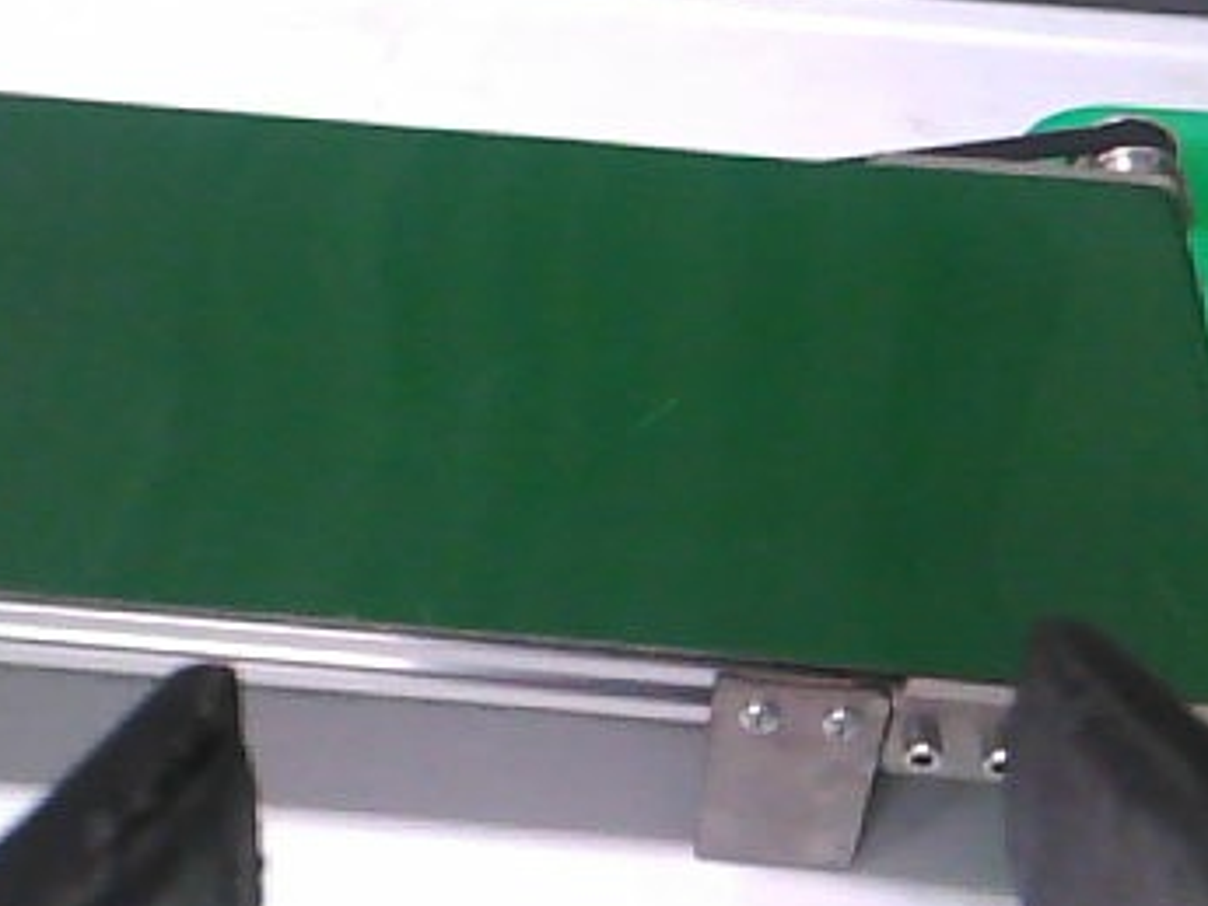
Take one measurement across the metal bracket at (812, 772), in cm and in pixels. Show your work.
Physical span: about 3.2 cm
Opposite edges: (709, 761), (872, 779)
Span in pixels = sqrt((872 - 709)^2 + (779 - 761)^2) = 164 px
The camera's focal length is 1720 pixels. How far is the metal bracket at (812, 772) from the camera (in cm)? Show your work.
Distance from the camera = focal length * physical span / span in pixels = 1720 * 3.2 / 164 = 33.6 cm
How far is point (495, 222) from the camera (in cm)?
40.5
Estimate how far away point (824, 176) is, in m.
0.421
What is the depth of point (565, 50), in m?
0.567
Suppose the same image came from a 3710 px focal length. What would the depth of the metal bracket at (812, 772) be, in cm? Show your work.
Distance from the camera = focal length * physical span / span in pixels = 3710 * 3.2 / 164 = 72.4 cm
